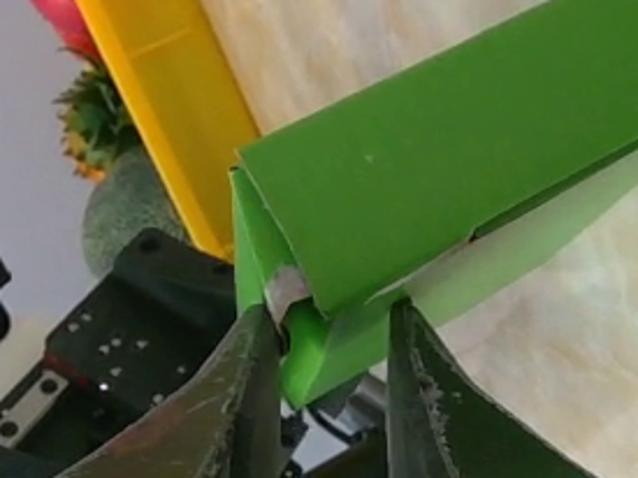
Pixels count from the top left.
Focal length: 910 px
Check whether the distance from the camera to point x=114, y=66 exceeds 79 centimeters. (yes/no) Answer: No
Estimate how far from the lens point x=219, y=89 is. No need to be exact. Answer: 53 centimeters
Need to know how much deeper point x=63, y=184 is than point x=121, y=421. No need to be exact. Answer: 50 centimeters
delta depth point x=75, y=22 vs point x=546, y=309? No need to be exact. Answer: 27 centimeters
